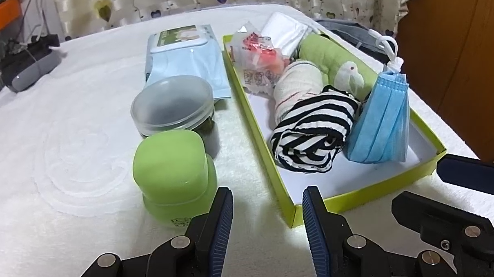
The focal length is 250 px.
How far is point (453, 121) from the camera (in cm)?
82.5
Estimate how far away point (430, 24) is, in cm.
79.7
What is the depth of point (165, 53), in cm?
23.2
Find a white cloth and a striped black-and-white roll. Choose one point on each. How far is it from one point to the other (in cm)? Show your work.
White cloth: at (54, 145), depth ≈ 22.3 cm
Striped black-and-white roll: at (312, 132), depth ≈ 18.3 cm
Difference across the image ≈ 29.0 cm
Depth difference = 22.3 − 18.3 = 4.0 cm
Distance = √(difference across the image² + depth difference²) = √(29.0² + 4.0²) = 29.3 cm
